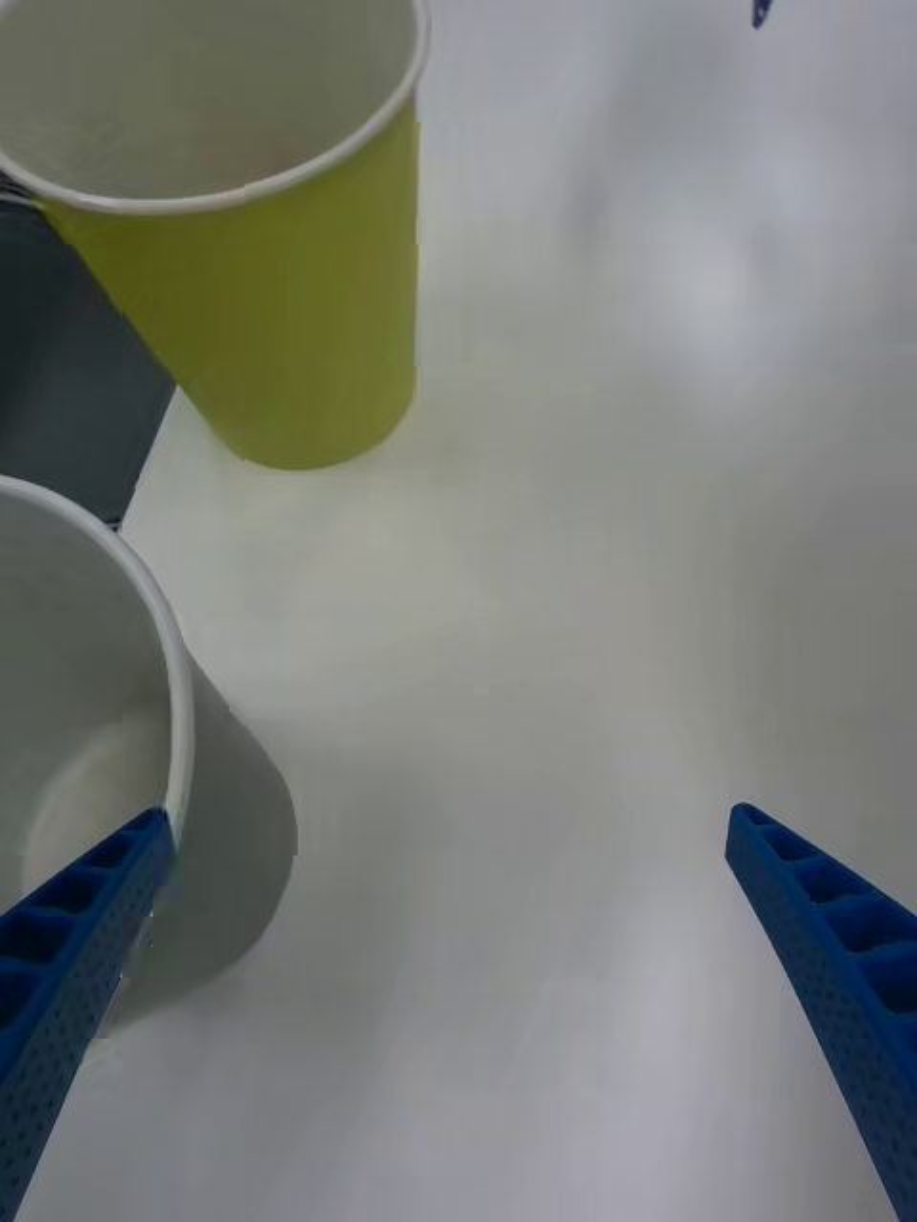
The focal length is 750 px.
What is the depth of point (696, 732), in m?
0.438
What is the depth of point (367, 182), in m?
0.334
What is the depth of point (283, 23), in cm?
40.7
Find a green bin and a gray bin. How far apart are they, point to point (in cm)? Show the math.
Green bin: pixel (287, 247), depth ≈ 33.2 cm
Gray bin: pixel (115, 766), depth ≈ 41.1 cm
Gap across the image ≈ 27.1 cm
Depth gap = 41.1 − 33.2 = 7.9 cm
Distance = √(gap across the image² + depth gap²) = √(27.1² + 7.9²) = 28.2 cm
